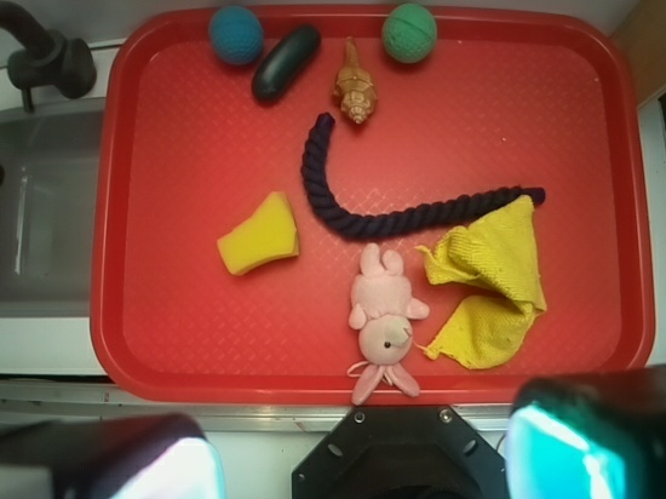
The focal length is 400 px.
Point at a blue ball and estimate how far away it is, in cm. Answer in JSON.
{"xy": [236, 34], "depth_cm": 27.3}
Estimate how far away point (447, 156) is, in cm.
30.1
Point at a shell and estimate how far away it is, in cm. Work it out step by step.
Pixel: (354, 89)
Opposite edges: (333, 91), (369, 74)
Apparent size = √((369 - 333)² + (91 - 74)²) = 40 px
Actual size ≈ 2.8 cm
Depth = focal length × actual size / apparent size = 400 × 2.8 / 40 = 28.0 cm
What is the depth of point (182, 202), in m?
0.295
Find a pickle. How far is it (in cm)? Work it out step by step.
Pixel: (287, 63)
Opposite edges: (257, 99), (313, 26)
Apparent size = √((313 - 257)² + (99 - 26)²) = 92 px
Actual size ≈ 7.0 cm
Depth = focal length × actual size / apparent size = 400 × 7.0 / 92 = 30.4 cm
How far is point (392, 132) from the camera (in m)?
0.302
